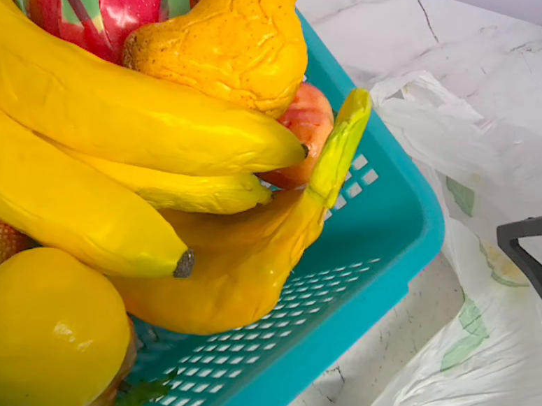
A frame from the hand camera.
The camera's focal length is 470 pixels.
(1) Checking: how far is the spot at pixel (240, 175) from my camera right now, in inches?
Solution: Approximately 8.8in.
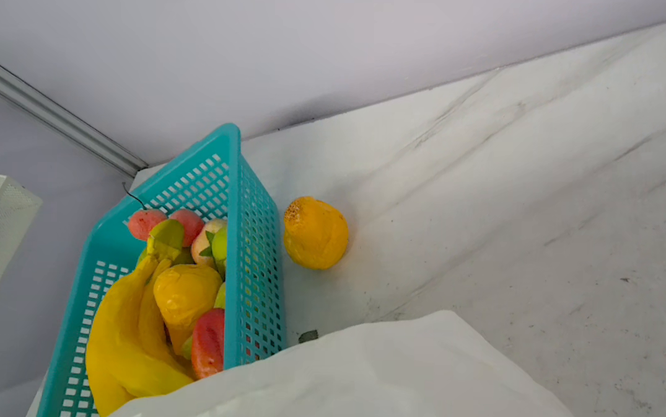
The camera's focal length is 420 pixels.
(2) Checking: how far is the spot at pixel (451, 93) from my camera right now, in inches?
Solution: Approximately 17.3in.
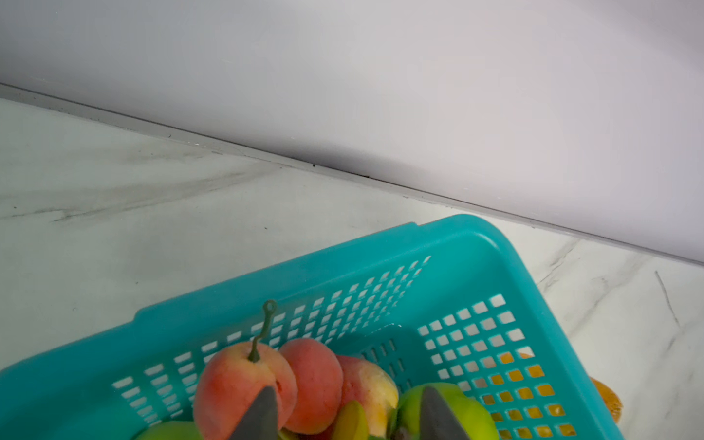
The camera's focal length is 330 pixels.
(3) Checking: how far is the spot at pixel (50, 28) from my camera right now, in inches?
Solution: Approximately 8.6in.
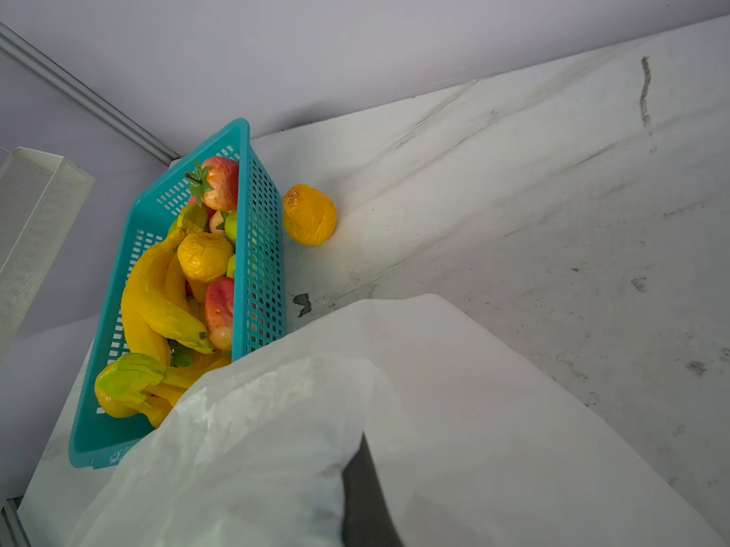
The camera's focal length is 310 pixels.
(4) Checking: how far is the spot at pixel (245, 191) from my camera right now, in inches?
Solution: Approximately 12.5in.
